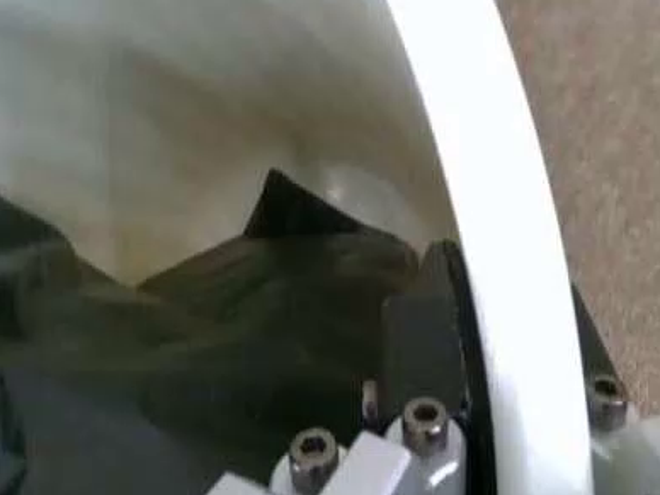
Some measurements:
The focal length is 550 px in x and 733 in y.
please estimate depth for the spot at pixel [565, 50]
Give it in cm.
33.9 centimeters

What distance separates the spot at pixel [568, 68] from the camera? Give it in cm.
33.9 centimeters

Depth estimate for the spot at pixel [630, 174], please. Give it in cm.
32.6 centimeters

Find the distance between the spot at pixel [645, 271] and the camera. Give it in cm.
32.3 centimeters

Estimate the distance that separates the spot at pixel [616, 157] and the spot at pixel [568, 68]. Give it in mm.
52 millimeters

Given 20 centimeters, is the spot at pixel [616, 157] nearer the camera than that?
no

